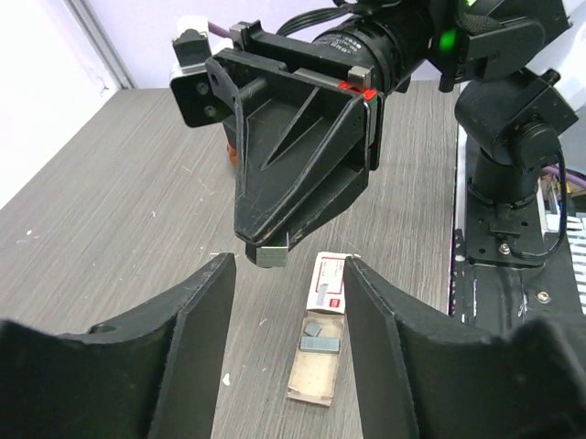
- checking depth order, the spot at pixel (243, 42) or the spot at pixel (143, 143) nearer the camera?
- The spot at pixel (243, 42), by the look of it.
- checking depth order, the spot at pixel (70, 125) or the spot at pixel (265, 138) nearer the camera?
- The spot at pixel (265, 138), by the look of it.
- checking depth order, the spot at pixel (80, 321) or the spot at pixel (30, 123) nearer the camera?
- The spot at pixel (80, 321), by the look of it.
- how far away is the spot at pixel (243, 381) from the camera in this shot
Round it.
- It's 34 cm away.
- Measure how far the spot at pixel (70, 125) and the spot at pixel (80, 321) are from each other. Round it.
- ~48 cm
- In three-dimensional space, how far apart are the spot at pixel (143, 143) and the spot at pixel (243, 42)? Round it.
- They're about 51 cm apart.
- In the actual world, the spot at pixel (30, 123) is how far from the spot at pixel (265, 138)? Round it.
- 69 cm or so.
